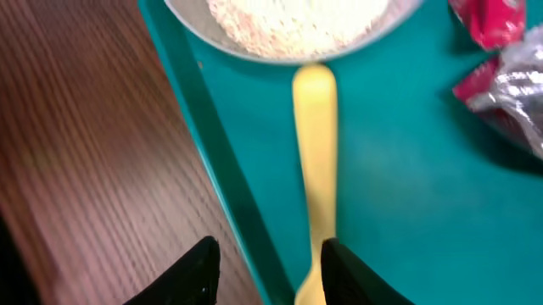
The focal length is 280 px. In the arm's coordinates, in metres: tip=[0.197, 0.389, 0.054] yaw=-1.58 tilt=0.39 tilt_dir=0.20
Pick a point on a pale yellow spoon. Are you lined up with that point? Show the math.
Pale yellow spoon: pixel (314, 152)
Going straight down, the gripper lands at: (279, 208)
Offset right in the picture ≈ 0.019 m
Offset up in the picture ≈ 0.032 m
Picture right, in the arm's axes = (cos(yaw), sin(yaw)) = (cos(-1.58), sin(-1.58)) = (-0.009, -1.000)
Picture up, in the arm's axes = (-sin(yaw), cos(yaw)) = (1.000, -0.009)
Move = offset right · picture right + offset up · picture up = 0.019 · (-0.009, -1.000) + 0.032 · (1.000, -0.009) = (0.032, -0.019) m
New position = tip + move = (0.197, 0.389) + (0.032, -0.019) = (0.229, 0.370) m
Distance to move = √(0.032² + (-0.019)²) = 0.037 m
Lined up (within 0.02 m)? 0.037 ≥ 0.02, so no
